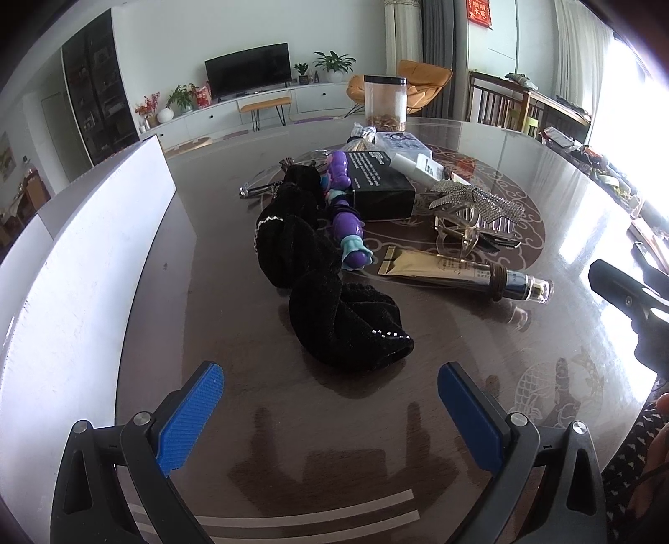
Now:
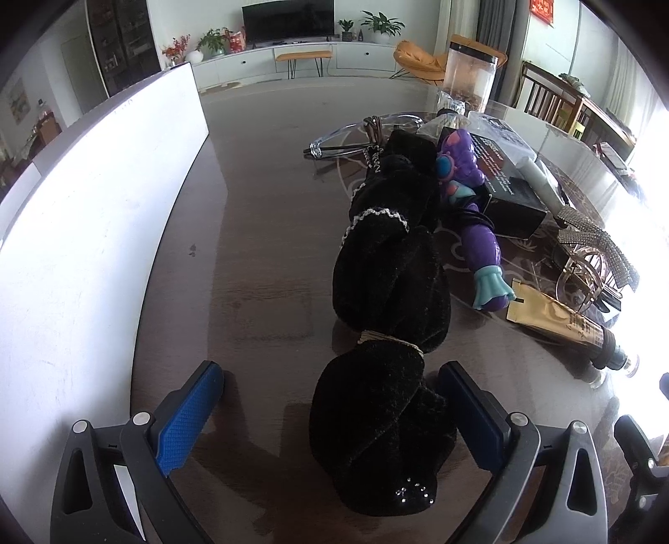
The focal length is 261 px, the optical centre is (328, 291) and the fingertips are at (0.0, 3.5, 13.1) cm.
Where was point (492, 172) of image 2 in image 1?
[365, 175]
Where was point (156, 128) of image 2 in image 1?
[138, 189]
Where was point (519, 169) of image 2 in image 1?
[391, 166]
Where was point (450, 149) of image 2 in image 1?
[328, 167]
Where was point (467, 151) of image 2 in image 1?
[339, 165]
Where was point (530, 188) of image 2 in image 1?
[404, 177]
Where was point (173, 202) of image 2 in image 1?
[151, 241]
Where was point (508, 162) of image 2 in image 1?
[386, 164]
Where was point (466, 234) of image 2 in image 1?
[334, 221]
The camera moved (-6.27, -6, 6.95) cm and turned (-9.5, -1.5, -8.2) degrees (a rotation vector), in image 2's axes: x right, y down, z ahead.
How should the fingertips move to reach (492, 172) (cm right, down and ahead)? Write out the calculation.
Same point in image 1: (365, 175)
Lens distortion: too large to triangulate
Depth ≈ 15.3 cm
Right of the camera ≈ 12.4 cm
Down from the camera ≈ -9.0 cm
Offset = (right, down, depth) − fingertips = (12.4, -9.0, 15.3) − (0.0, 3.5, 13.1) = (12.4, -12.5, 2.2) cm
Is that point where the fingertips would close? no
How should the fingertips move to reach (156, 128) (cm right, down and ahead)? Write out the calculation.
Same point in image 1: (138, 189)
Lens distortion: too large to triangulate
Depth ≈ 14.3 cm
Right of the camera ≈ -13.8 cm
Down from the camera ≈ -13.0 cm
Offset = (right, down, depth) − fingertips = (-13.8, -13.0, 14.3) − (0.0, 3.5, 13.1) = (-13.8, -16.5, 1.2) cm
Is that point where the fingertips would close? no
